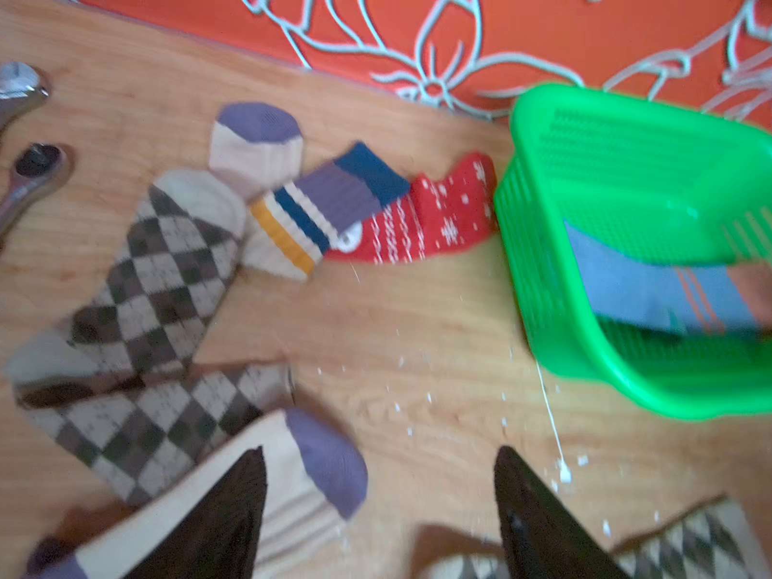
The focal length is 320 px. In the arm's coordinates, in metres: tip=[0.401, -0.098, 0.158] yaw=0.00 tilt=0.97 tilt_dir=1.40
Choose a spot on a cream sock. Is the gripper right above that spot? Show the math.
Cream sock: pixel (307, 471)
Where the gripper would land: (328, 462)
Gap right in the image ≈ -0.012 m
Gap up in the image ≈ -0.004 m
Image right, in the arm's axes = (cos(yaw), sin(yaw)) = (cos(0.00), sin(0.00)) = (1.000, 0.000)
Image up, in the arm's axes = (-sin(yaw), cos(yaw)) = (0.000, 1.000)
Move = gap right × image right + gap up × image up = -0.012 × (1.000, 0.000) + (-0.004) × (0.000, 1.000) = (-0.012, -0.004) m
Target = tip + move = (0.401, -0.098) + (-0.012, -0.004) = (0.389, -0.102) m
Distance to move = √((-0.012)² + (-0.004)²) = 0.013 m
Lined up (within 0.02 m)? 0.013 < 0.02, so yes
